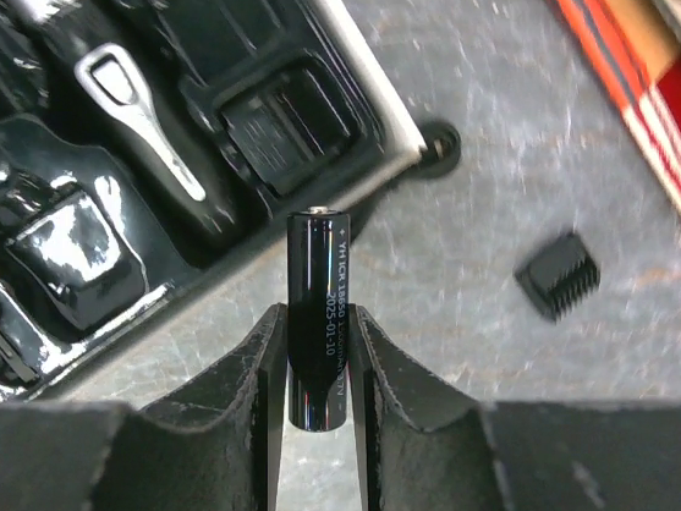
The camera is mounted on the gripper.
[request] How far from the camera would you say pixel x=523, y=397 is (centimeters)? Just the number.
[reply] 32.9
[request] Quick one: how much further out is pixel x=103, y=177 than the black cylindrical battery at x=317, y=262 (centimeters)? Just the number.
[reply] 7.2
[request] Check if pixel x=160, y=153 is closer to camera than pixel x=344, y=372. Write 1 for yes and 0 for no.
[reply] 0
